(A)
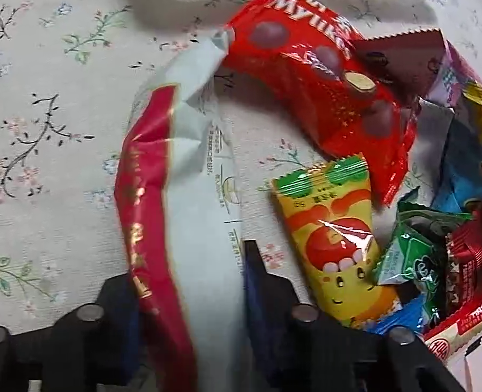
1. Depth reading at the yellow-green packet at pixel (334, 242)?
113mm
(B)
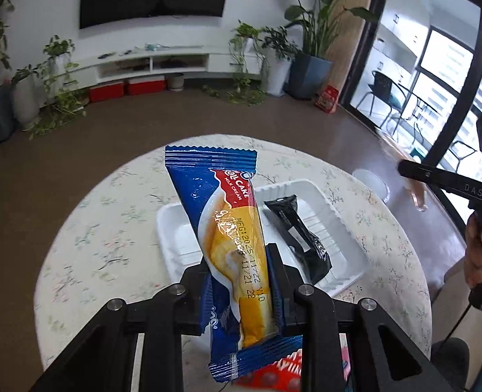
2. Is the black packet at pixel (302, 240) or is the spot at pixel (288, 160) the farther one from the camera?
the spot at pixel (288, 160)
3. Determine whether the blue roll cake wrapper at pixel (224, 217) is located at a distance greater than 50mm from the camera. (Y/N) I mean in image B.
Y
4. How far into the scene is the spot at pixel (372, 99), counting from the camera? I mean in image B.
2204mm
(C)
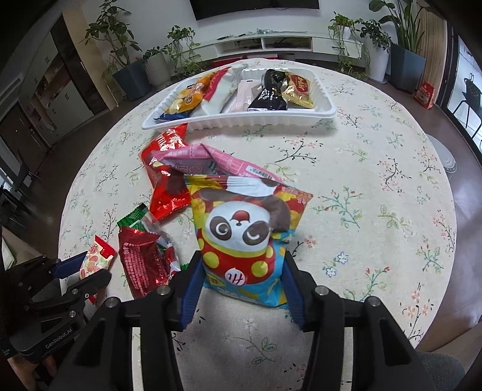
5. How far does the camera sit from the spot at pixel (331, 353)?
40mm
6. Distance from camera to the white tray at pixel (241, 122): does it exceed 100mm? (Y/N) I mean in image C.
Y
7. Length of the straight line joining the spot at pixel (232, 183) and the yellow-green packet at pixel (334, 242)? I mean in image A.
43mm
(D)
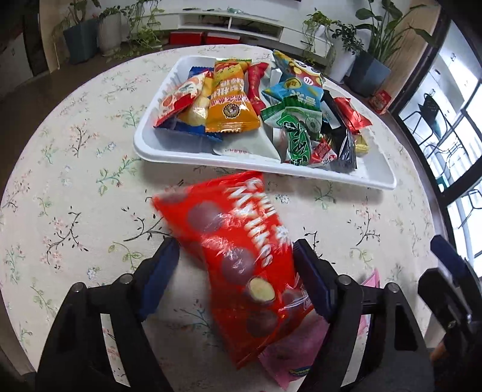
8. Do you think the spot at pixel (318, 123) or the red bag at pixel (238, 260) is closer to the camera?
the red bag at pixel (238, 260)
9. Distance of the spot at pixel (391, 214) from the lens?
179mm
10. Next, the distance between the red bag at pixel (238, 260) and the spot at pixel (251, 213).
29mm
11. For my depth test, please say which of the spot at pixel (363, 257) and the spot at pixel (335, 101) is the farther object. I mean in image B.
the spot at pixel (335, 101)
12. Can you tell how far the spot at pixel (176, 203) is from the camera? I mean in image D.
109mm
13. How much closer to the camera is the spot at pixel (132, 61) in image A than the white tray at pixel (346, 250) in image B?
186mm
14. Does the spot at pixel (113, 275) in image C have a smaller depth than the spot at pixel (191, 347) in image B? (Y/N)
Y
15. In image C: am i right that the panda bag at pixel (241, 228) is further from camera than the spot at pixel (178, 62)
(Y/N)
N
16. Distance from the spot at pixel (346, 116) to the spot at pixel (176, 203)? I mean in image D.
240mm
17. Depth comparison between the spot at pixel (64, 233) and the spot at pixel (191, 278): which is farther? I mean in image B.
the spot at pixel (64, 233)
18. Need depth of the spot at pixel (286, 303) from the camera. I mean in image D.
86mm
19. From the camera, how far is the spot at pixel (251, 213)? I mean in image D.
109mm
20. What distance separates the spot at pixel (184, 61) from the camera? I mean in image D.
207mm
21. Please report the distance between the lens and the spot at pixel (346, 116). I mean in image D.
206mm
